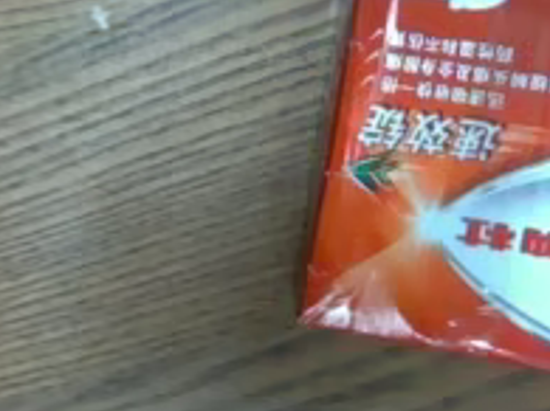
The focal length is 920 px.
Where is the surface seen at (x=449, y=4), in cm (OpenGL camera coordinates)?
(3.5, 4.2, -20.3)

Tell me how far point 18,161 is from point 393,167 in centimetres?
9.5

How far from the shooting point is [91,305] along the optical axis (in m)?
0.239

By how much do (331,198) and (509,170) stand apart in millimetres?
37

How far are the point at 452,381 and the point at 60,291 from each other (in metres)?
0.102

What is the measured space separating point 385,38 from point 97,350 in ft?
0.356

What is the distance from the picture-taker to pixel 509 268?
0.210 meters

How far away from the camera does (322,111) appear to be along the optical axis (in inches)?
9.22

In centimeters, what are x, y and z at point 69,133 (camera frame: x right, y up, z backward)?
(-5.3, 1.9, -23.2)

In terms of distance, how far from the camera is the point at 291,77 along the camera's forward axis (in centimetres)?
23.3

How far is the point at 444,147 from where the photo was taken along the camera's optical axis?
0.207 metres

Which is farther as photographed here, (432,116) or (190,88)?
(190,88)

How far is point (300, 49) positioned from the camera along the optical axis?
0.233 m

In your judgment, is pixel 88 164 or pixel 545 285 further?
pixel 88 164

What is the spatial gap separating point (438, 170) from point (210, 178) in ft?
0.190

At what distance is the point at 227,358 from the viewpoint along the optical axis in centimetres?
24.2

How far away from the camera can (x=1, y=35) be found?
0.748ft

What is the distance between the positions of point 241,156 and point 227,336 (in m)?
0.047

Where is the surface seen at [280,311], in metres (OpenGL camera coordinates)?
(0.000, -0.027, -0.241)

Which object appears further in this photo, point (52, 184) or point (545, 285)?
point (52, 184)

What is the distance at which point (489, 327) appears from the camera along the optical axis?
0.212 meters
